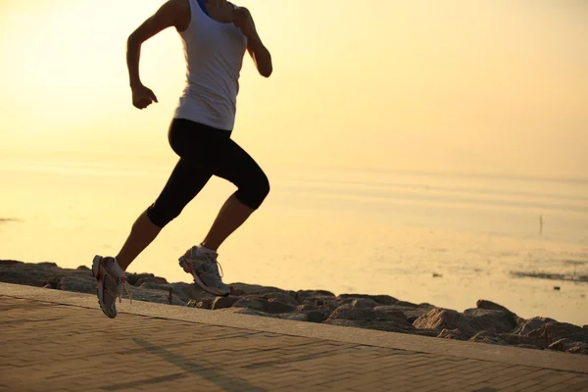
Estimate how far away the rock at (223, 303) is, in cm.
1200.8
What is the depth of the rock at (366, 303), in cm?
1343.0
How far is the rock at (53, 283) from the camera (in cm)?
1328.9
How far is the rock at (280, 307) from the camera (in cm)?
1187.5
